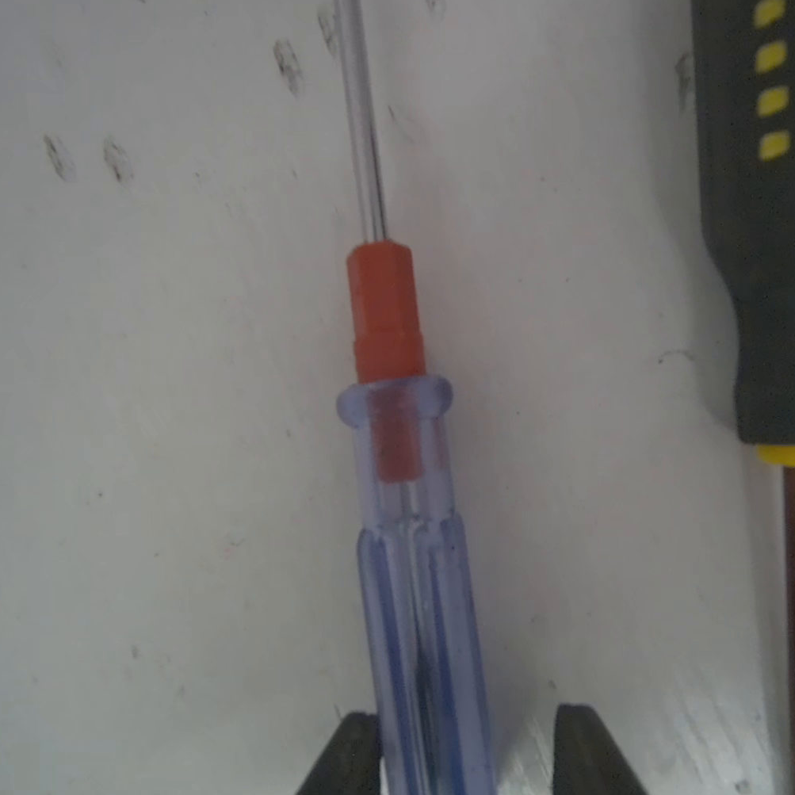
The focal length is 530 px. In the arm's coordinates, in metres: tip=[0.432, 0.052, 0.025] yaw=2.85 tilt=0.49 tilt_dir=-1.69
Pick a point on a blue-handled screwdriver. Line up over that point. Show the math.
Blue-handled screwdriver: at (416, 627)
Spot straight below the gripper: (459, 731)
Error right in the image ~ -0.007 m
Error up in the image ~ 0.019 m
Image right, in the arm's axes = (cos(yaw), sin(yaw)) = (cos(2.85), sin(2.85)) = (-0.958, 0.287)
Image up, in the arm's axes = (-sin(yaw), cos(yaw)) = (-0.287, -0.958)
Move = error right * image right + error up * image up = -0.007 * (-0.958, 0.287) + 0.019 * (-0.287, -0.958) = (0.001, -0.020) m
Target = tip + move = (0.432, 0.052) + (0.001, -0.020) = (0.433, 0.032) m
Distance to move = sqrt(0.001**2 + (-0.020)**2) = 0.02002 m
Lined up before the move (within 0.02 m)? 0.02002 >= 0.02, so no
